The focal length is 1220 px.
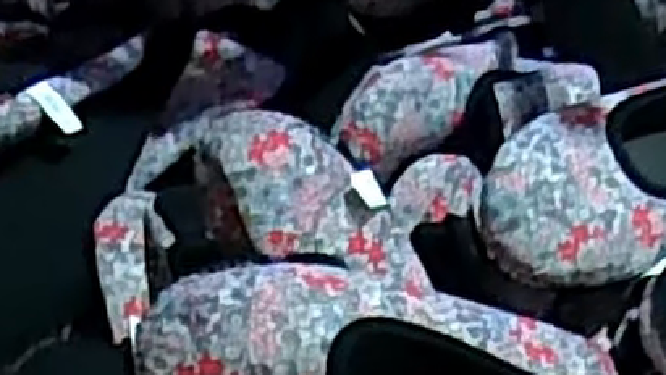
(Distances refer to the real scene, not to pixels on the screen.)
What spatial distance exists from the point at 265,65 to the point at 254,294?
0.309 m

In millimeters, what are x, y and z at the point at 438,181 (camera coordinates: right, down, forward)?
(63, -3, 717)

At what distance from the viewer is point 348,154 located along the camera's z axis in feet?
2.194

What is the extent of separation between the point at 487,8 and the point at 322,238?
376 millimetres

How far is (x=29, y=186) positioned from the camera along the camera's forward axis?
72.6 cm

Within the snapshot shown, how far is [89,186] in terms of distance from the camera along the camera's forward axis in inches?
29.21

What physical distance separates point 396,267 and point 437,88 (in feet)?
0.401

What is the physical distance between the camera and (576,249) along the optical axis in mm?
660

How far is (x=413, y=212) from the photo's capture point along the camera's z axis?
710mm

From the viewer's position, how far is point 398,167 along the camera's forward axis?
720 mm

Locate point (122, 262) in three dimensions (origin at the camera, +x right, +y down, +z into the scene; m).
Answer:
(-0.110, 0.040, 0.664)

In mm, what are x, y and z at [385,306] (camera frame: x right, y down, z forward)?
(26, 58, 599)

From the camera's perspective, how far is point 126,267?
0.663m

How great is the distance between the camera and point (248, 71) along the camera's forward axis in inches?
33.07

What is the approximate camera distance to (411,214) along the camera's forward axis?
710 mm
